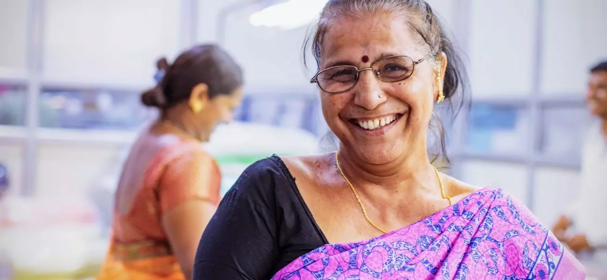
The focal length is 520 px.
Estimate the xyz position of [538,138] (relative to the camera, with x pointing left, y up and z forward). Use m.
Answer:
(-1.57, 0.01, 3.46)

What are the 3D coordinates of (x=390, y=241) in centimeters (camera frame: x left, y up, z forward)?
(-18, -21, 105)

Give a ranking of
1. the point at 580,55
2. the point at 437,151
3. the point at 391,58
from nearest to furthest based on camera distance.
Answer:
the point at 391,58, the point at 437,151, the point at 580,55

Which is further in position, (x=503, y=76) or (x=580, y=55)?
(x=503, y=76)

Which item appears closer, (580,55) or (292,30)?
(580,55)

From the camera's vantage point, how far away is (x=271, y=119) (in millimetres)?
3982

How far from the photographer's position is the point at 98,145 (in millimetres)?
4109

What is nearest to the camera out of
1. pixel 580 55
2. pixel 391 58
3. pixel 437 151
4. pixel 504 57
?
pixel 391 58

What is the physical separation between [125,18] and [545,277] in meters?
3.86

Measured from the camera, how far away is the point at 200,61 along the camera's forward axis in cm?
184

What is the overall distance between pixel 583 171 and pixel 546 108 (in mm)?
614

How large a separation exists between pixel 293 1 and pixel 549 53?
5.48 ft

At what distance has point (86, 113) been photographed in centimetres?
416

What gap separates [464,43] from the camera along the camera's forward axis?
13.8ft

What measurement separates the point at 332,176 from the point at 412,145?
0.63 feet

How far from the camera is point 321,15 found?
1.16 meters

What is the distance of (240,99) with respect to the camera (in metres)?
2.01

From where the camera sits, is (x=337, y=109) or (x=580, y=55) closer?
(x=337, y=109)

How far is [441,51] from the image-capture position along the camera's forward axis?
1.20 meters

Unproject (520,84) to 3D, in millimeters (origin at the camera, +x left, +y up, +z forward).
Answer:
(-1554, 396, 3709)

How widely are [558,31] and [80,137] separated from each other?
3.52 meters

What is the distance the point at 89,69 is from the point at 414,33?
361cm

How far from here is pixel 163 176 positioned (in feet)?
5.13
